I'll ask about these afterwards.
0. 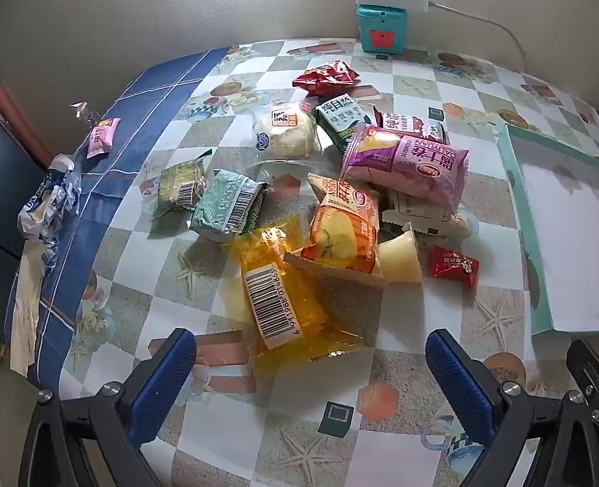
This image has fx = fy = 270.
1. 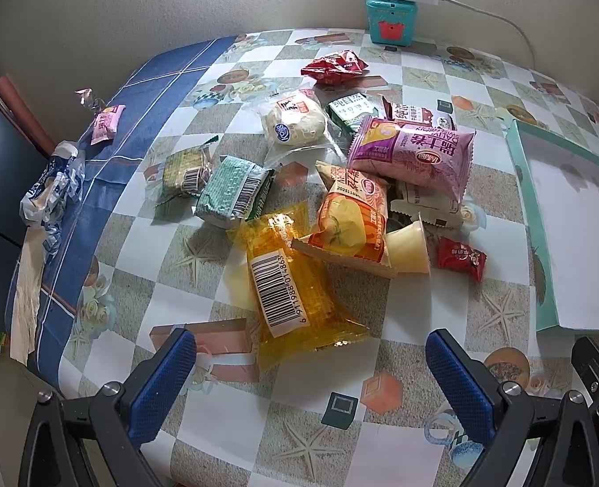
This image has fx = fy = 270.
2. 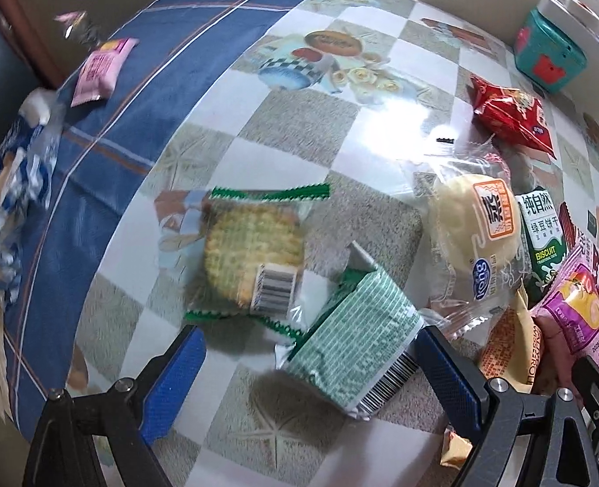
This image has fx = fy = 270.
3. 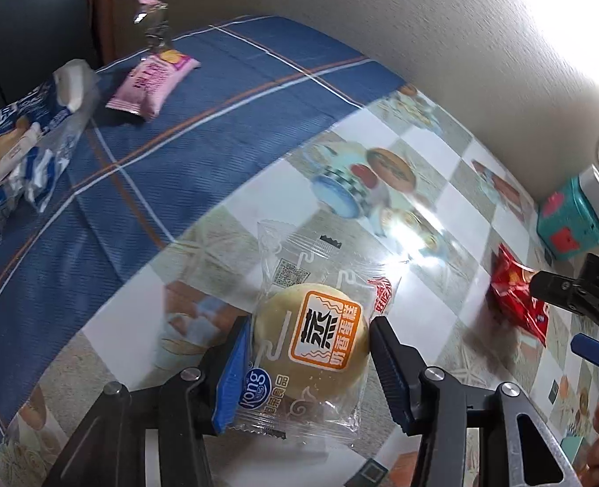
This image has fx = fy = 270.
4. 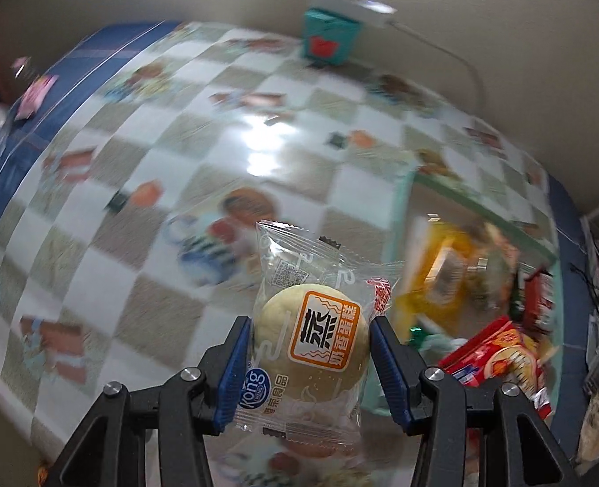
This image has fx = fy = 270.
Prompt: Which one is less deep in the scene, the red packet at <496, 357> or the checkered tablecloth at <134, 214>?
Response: the red packet

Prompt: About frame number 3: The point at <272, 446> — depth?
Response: 117mm

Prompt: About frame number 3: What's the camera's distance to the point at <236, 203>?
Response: 175mm

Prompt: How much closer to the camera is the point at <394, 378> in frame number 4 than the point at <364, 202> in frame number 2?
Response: 78mm

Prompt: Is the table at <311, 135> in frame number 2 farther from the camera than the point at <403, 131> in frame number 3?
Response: no

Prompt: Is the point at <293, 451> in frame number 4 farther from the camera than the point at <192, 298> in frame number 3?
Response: yes

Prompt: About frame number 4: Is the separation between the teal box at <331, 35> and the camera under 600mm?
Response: yes

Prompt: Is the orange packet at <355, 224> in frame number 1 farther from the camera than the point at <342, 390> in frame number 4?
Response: yes

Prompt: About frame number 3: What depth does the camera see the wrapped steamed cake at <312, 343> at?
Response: 99mm

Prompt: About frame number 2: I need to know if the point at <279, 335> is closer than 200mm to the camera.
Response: yes

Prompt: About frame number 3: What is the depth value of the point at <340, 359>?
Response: 100mm

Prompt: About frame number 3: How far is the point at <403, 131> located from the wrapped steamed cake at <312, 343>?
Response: 244mm

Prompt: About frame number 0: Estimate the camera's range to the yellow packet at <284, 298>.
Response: 166mm

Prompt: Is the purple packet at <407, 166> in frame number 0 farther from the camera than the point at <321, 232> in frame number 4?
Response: no

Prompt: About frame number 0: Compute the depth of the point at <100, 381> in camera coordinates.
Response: 191mm

